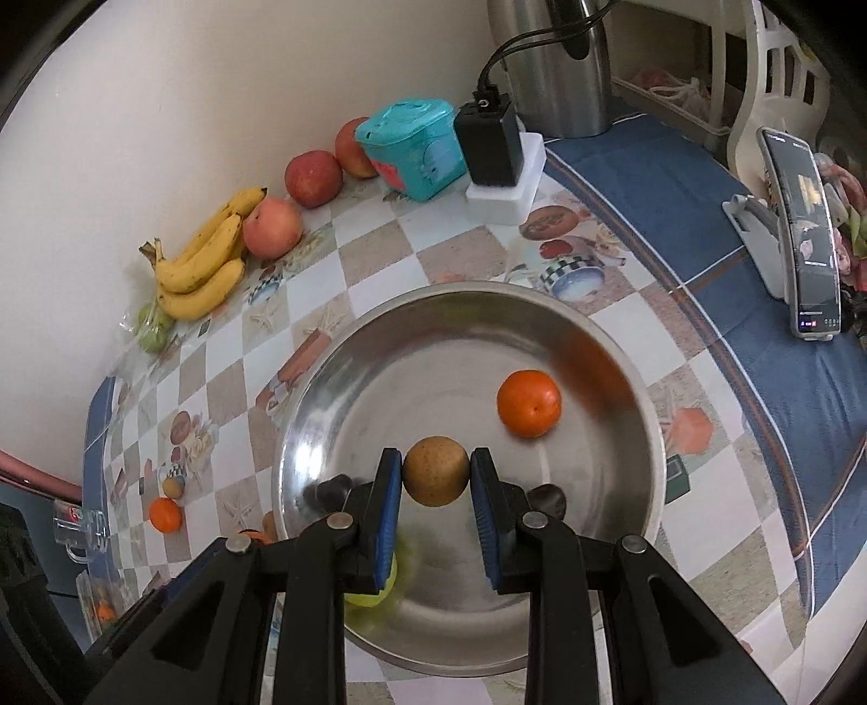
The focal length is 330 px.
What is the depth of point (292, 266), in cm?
32.7
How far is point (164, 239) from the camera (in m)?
0.370
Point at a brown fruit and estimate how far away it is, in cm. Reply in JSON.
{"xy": [434, 463], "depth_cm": 11.4}
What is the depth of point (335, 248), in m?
0.312
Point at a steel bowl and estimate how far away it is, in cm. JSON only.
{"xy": [422, 365], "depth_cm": 22.8}
